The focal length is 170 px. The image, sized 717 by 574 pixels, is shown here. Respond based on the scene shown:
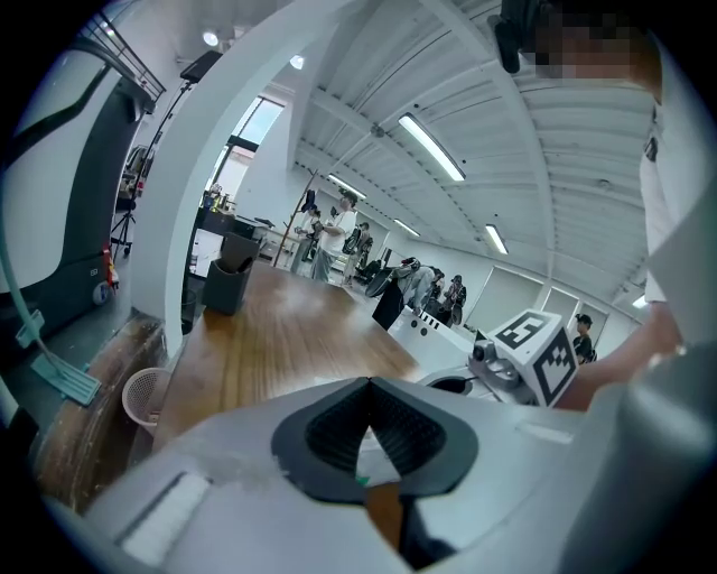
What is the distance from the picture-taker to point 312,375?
287 mm

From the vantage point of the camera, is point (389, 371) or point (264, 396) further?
point (389, 371)

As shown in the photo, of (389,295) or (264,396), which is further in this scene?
(389,295)

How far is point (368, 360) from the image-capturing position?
41.6cm

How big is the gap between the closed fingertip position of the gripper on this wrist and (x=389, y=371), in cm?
33.8

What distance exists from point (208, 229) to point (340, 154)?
131.42 inches

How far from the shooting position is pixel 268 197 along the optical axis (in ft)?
14.131

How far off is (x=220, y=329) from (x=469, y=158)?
2855 millimetres

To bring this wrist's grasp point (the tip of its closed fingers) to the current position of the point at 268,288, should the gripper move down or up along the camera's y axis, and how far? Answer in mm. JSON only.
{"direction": "up", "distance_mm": 61}

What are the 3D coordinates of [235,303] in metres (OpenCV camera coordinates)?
(-0.272, 0.027, 0.316)

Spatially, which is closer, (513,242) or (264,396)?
(264,396)

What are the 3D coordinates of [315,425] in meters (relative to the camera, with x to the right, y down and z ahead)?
(-0.021, 0.061, 0.063)

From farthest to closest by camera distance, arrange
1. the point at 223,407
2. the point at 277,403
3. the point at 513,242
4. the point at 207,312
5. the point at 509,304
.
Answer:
the point at 509,304, the point at 513,242, the point at 207,312, the point at 223,407, the point at 277,403

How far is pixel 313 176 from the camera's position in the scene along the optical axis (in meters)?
1.745

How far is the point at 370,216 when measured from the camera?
15.250 feet

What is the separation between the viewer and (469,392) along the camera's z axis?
0.142 m

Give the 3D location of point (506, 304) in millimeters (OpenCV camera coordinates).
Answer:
(3584, 334, 3447)

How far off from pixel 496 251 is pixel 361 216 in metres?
3.858

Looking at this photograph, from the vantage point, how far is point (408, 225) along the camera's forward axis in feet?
15.077

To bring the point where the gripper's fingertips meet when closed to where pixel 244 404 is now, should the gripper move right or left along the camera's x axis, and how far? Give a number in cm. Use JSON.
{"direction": "left", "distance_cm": 16.3}

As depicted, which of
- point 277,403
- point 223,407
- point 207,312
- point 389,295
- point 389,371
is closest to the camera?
point 277,403

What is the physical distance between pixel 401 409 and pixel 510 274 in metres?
5.115

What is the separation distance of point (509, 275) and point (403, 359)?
15.586ft

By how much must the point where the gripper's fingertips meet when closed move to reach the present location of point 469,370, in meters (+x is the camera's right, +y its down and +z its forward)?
(0.124, 0.044, 0.066)

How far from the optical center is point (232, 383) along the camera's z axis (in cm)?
18.8

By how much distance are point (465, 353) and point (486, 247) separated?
142.05 inches

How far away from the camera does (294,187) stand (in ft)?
14.732
